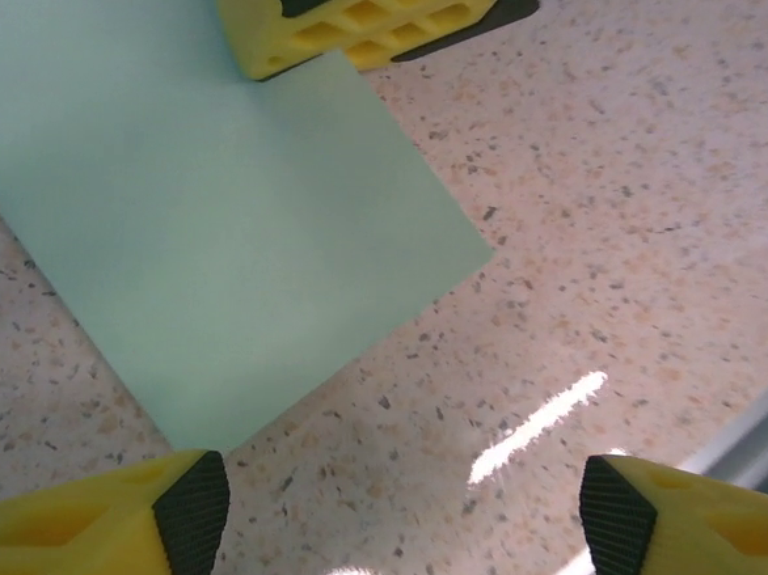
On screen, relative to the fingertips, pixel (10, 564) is lower.
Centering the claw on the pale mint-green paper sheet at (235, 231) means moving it 0.045 m to the left and 0.026 m up.
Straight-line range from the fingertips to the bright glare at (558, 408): 0.075 m.
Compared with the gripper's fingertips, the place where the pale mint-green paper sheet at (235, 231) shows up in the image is higher.
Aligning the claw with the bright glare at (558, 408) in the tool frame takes 0.046 m to the right and 0.027 m down.
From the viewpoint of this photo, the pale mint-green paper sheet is 0.134 m away.
